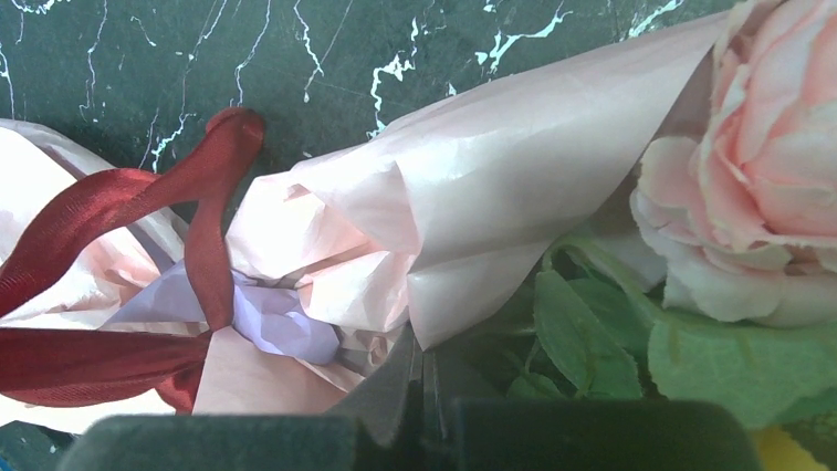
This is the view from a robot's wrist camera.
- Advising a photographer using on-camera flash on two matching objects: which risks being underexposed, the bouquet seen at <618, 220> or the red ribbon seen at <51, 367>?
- The red ribbon
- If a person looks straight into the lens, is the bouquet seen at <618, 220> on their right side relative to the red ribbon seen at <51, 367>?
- No
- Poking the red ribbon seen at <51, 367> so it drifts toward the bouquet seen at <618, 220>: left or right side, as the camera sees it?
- Left
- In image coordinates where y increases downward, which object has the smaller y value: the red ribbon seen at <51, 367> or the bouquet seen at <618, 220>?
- The bouquet
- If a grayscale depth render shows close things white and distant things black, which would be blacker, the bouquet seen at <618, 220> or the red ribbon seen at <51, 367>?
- The red ribbon
